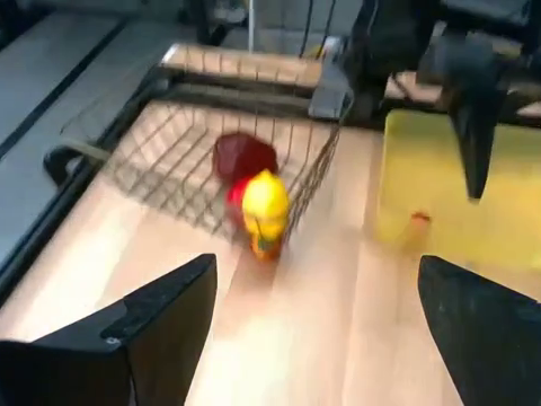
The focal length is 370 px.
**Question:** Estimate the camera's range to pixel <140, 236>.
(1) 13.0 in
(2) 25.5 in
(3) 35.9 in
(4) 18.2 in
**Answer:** (4) 18.2 in

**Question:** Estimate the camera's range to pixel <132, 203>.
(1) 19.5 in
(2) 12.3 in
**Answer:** (1) 19.5 in

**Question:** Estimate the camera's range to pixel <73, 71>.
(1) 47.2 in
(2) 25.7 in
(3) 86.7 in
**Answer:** (3) 86.7 in

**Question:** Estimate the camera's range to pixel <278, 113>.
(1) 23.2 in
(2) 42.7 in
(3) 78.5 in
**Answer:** (1) 23.2 in

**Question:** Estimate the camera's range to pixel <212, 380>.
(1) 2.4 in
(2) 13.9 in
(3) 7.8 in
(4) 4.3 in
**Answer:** (2) 13.9 in

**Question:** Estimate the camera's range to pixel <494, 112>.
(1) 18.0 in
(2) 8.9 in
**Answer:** (2) 8.9 in

